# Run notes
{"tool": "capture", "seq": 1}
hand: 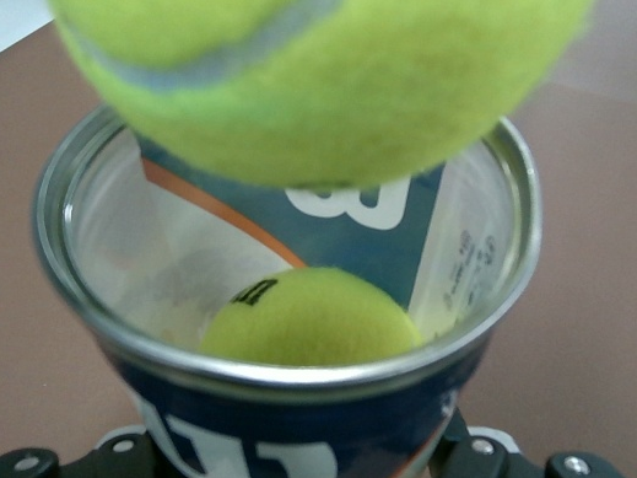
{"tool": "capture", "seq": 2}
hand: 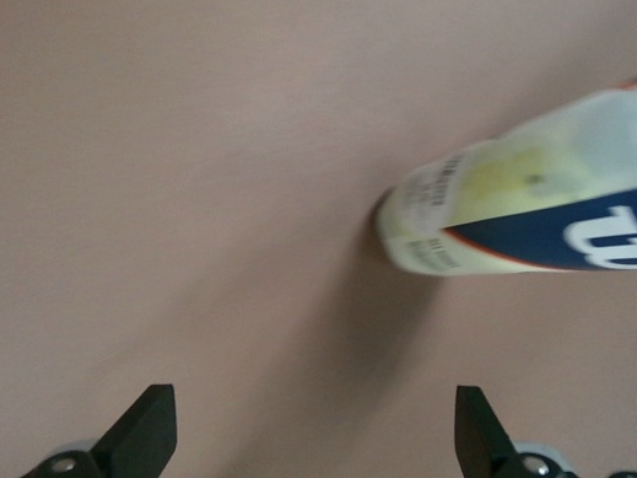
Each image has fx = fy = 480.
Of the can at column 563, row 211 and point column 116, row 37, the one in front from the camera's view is the can at column 563, row 211.
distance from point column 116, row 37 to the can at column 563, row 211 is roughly 26.2 centimetres
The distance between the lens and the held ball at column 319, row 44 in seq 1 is 5.9 centimetres.
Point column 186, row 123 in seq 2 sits 29.3 centimetres from the camera.
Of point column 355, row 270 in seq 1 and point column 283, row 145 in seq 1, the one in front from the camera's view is point column 283, row 145 in seq 1.
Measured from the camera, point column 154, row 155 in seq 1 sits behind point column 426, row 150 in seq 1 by 4.6 centimetres.
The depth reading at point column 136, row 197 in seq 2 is 28.1 centimetres.
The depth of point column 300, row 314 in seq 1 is 14.2 centimetres.
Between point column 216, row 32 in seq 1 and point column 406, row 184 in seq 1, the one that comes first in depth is point column 216, row 32 in seq 1.
